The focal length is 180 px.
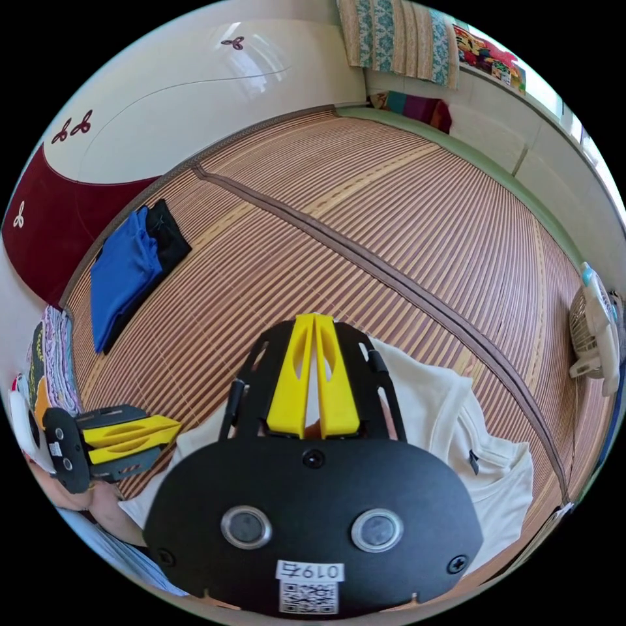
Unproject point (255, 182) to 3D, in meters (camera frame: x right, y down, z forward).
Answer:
(-0.147, -0.336, 0.369)

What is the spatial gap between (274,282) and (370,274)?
0.137 metres

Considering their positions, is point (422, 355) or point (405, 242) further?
point (405, 242)

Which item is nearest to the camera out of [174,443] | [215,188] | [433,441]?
[433,441]

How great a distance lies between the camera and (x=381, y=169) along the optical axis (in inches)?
13.73

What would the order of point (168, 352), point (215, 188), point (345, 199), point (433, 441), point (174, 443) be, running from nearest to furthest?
point (433, 441) → point (174, 443) → point (168, 352) → point (345, 199) → point (215, 188)

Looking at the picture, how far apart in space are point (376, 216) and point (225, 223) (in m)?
0.300

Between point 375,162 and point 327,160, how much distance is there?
0.421 ft

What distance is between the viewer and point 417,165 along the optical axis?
1.181 ft

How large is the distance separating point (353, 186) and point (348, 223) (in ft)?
0.412

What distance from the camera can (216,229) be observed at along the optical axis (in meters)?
0.323

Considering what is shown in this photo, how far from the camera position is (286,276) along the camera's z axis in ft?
0.854

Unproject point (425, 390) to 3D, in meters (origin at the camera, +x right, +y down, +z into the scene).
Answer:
(0.116, 0.076, 0.162)

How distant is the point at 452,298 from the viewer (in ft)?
0.713

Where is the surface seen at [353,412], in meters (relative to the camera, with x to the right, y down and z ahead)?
(0.015, 0.035, 0.062)

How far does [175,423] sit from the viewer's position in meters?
0.180

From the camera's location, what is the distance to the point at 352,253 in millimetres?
264

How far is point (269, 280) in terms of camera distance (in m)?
0.261

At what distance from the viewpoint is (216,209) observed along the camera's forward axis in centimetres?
35.1

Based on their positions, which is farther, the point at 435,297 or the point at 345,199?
the point at 345,199

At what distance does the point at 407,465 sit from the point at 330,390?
0.040m

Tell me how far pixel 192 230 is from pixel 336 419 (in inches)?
18.27

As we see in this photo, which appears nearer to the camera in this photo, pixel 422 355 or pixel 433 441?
pixel 433 441
